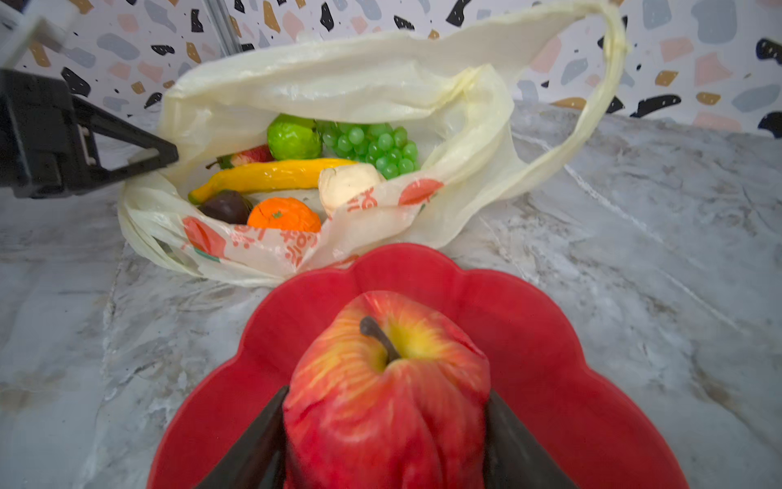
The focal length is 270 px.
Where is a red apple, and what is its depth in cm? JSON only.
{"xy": [384, 425], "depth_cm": 6.5}
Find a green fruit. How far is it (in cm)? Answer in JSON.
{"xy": [294, 138], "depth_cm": 32.9}
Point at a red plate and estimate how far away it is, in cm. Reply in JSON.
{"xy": [607, 445], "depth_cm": 14.5}
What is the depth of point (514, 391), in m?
0.183
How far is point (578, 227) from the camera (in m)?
0.285
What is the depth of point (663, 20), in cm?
36.1
